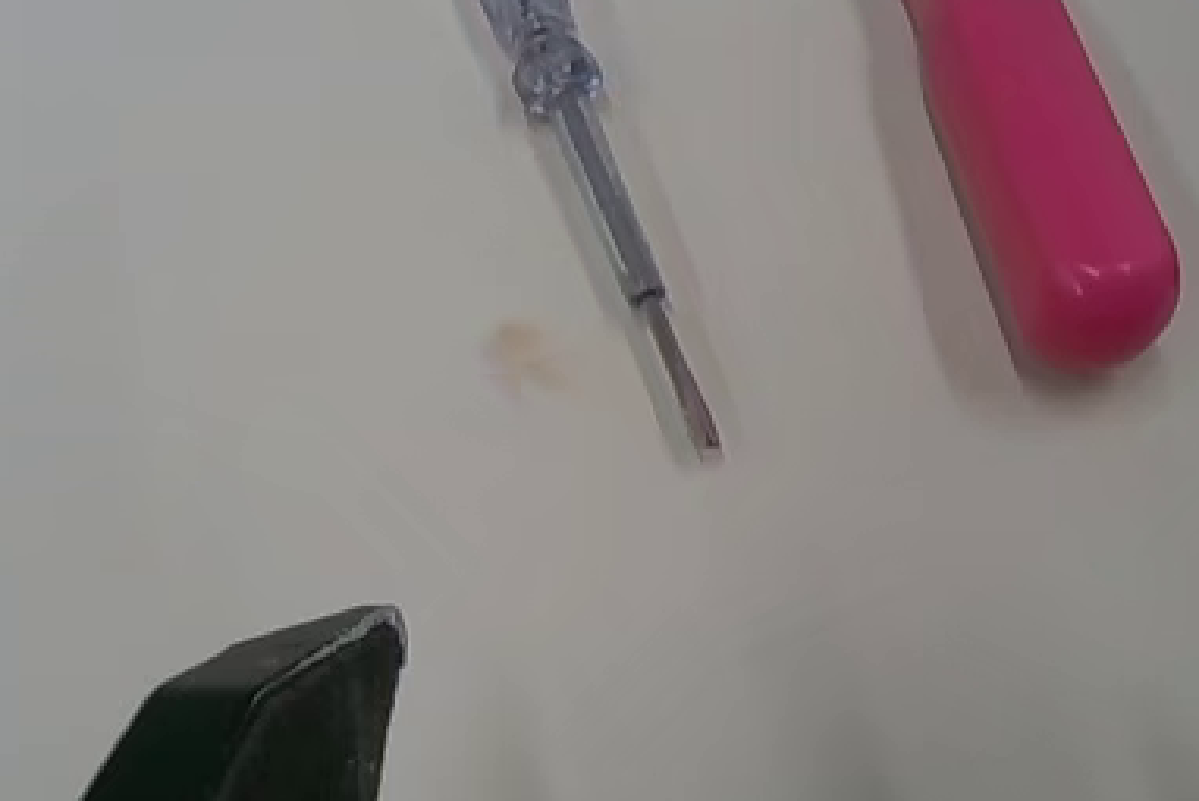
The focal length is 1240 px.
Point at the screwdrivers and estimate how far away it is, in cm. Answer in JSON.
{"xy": [1012, 114], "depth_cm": 17.0}
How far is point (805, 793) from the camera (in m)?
0.151
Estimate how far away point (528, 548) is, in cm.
16.2
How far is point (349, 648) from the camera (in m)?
0.089
